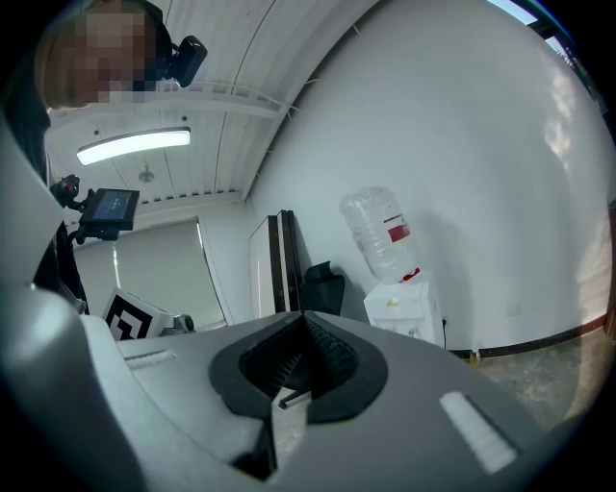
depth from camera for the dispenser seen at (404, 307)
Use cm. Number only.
48.9
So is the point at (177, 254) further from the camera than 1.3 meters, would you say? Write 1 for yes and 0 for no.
1
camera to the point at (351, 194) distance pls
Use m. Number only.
0.633
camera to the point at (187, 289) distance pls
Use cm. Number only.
187.3
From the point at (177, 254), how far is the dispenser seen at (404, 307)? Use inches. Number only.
114.1
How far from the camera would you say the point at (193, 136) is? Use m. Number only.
1.219
